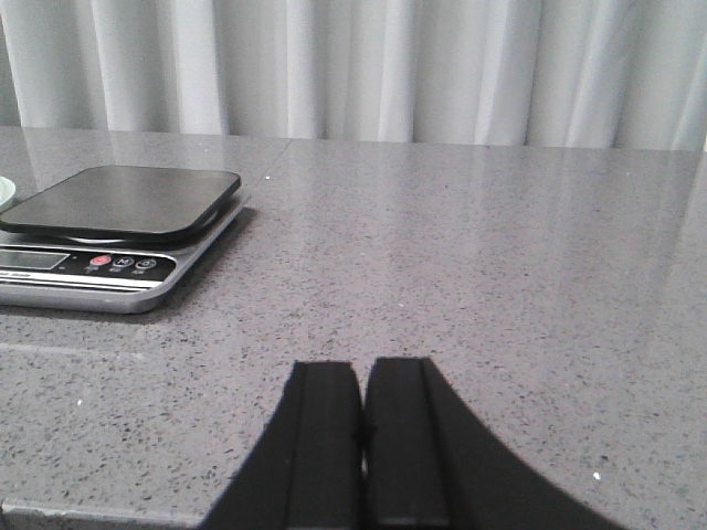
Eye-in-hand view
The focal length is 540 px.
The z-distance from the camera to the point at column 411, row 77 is 74 centimetres.
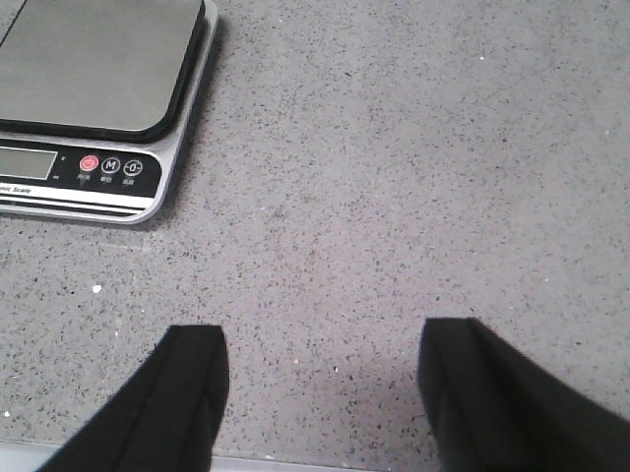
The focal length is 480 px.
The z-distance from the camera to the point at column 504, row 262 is 30 centimetres.
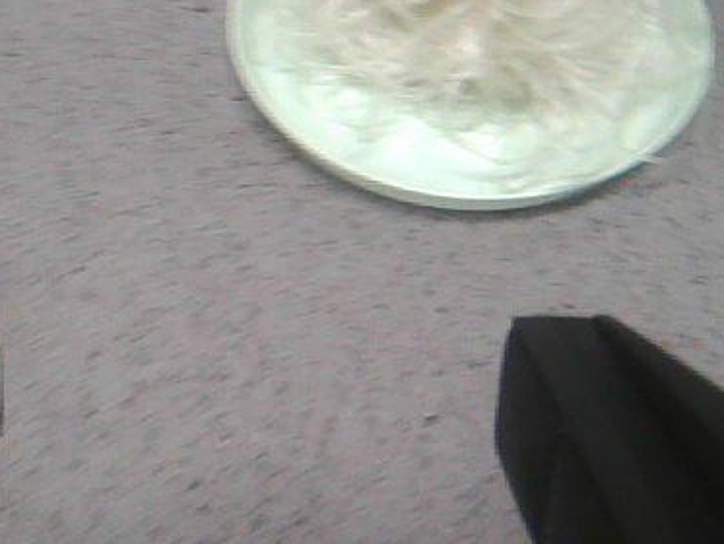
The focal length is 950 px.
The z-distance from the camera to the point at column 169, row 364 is 31 centimetres.
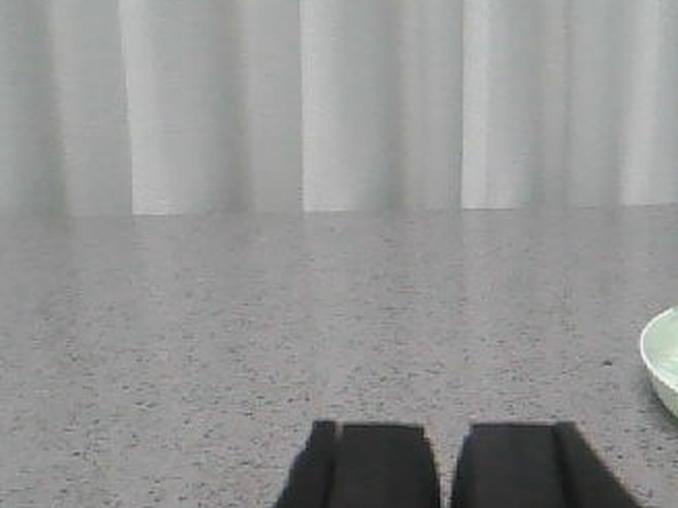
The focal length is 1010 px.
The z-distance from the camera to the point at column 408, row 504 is 10 centimetres.
